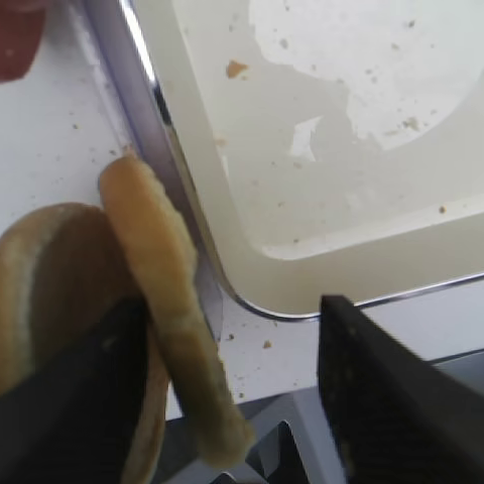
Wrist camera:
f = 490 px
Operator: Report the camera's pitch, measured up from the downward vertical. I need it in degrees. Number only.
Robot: 30
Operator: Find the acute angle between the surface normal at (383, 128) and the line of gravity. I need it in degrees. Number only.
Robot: 1
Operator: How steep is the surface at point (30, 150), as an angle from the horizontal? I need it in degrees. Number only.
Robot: 1
